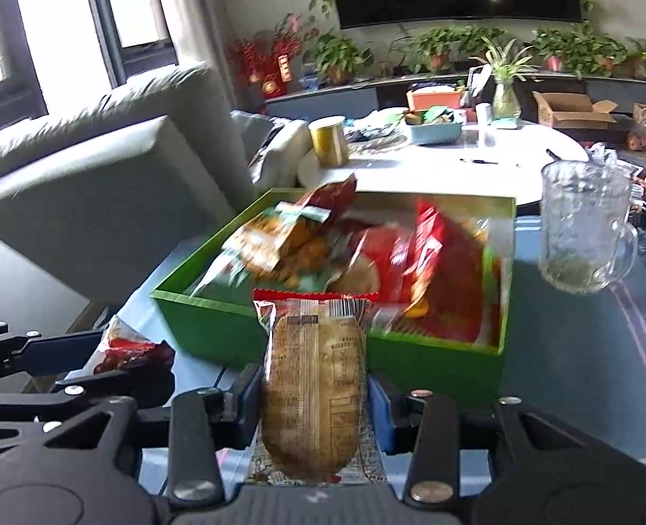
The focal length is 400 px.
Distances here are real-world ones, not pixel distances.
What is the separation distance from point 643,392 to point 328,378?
9.75 inches

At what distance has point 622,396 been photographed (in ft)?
0.702

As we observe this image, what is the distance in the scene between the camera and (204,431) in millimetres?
76

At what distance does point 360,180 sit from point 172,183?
17.87 inches

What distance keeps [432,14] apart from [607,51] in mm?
1138

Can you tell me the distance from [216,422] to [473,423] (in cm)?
6.3

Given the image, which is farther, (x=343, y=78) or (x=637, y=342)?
(x=343, y=78)

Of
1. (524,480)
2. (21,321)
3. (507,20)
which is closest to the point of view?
(524,480)

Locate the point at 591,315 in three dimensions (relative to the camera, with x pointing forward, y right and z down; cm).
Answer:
(28.6, 22.9, 4.3)

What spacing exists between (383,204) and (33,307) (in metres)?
1.224

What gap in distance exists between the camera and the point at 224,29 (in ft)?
7.129

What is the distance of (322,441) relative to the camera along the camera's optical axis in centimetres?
11.7

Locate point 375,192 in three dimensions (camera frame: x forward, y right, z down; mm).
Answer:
(409, 54, -72)

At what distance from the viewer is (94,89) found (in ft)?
5.071

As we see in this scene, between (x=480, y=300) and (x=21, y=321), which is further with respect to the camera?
(x=21, y=321)

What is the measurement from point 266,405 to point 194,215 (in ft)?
1.851

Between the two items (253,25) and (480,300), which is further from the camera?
(253,25)

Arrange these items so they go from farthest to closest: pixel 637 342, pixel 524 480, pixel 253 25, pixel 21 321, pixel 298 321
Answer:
pixel 253 25 > pixel 21 321 > pixel 637 342 > pixel 298 321 > pixel 524 480

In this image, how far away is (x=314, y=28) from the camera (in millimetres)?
2196

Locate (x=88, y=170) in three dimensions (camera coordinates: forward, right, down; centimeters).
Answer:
(53.0, -35.6, -14.5)

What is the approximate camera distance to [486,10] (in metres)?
1.964

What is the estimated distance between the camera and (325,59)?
7.130 feet

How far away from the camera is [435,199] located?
384 mm
